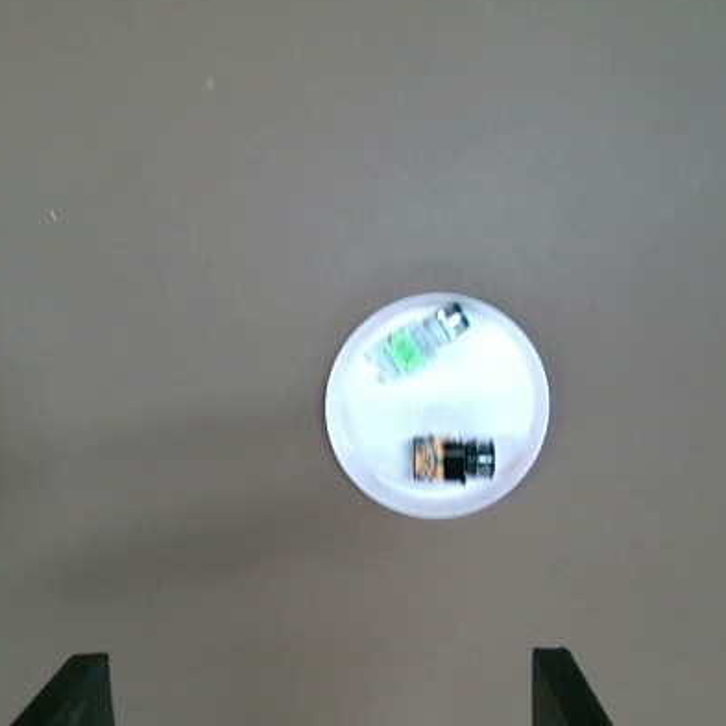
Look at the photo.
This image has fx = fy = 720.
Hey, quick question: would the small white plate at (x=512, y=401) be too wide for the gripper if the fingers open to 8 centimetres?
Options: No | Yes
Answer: Yes
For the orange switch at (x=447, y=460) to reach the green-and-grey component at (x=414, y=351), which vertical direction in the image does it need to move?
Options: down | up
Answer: up
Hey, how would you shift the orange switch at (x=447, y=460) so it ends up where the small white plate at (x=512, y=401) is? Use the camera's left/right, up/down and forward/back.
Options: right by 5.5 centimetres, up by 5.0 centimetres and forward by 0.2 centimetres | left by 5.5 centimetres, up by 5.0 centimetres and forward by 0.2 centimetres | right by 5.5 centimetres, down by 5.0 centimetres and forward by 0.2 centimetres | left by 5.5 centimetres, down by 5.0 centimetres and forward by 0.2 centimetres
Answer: right by 5.5 centimetres, up by 5.0 centimetres and forward by 0.2 centimetres
